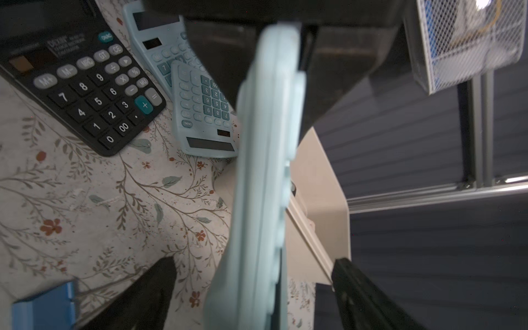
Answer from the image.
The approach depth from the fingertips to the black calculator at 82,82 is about 14.3 cm.
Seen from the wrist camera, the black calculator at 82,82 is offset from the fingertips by 18.3 cm left.
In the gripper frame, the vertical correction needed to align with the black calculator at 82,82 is 7.1 cm up.
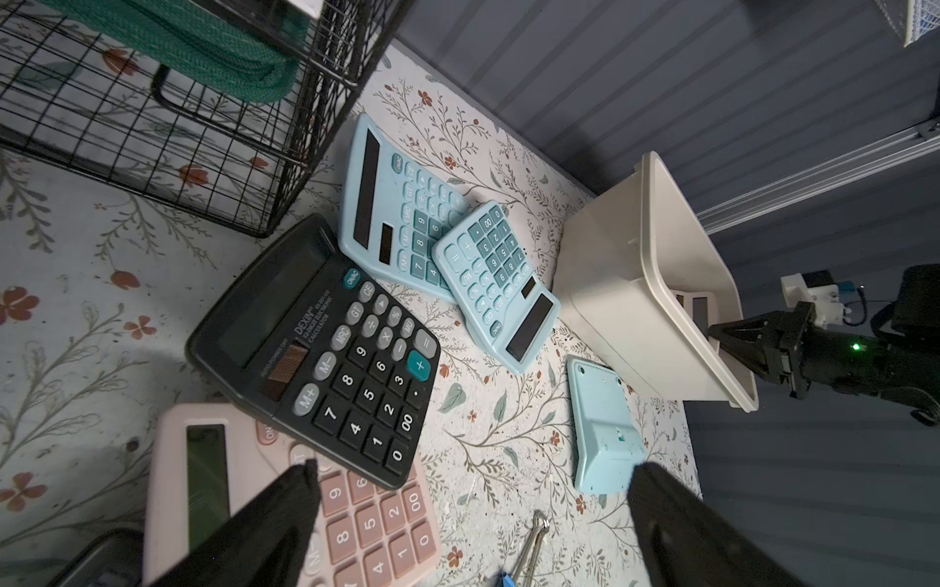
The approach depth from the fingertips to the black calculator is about 10.8 cm.
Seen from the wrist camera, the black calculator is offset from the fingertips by 9.0 cm left.
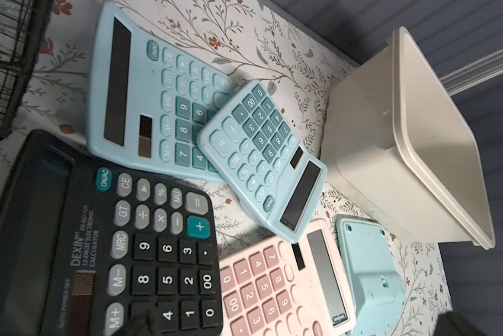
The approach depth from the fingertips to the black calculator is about 7.9 cm.
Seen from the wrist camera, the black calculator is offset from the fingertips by 12.6 cm left.
